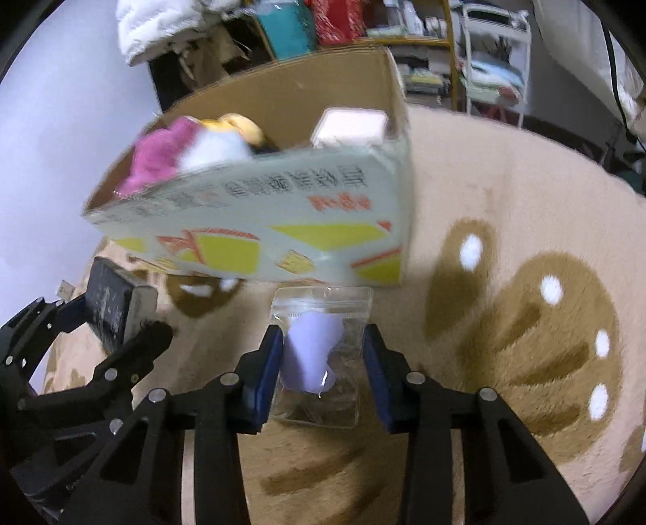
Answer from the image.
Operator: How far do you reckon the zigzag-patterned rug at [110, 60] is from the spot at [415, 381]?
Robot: No zigzag-patterned rug in this image
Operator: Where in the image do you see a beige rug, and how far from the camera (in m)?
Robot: [504, 195], 0.167 m
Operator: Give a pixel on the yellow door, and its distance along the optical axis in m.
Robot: Not found
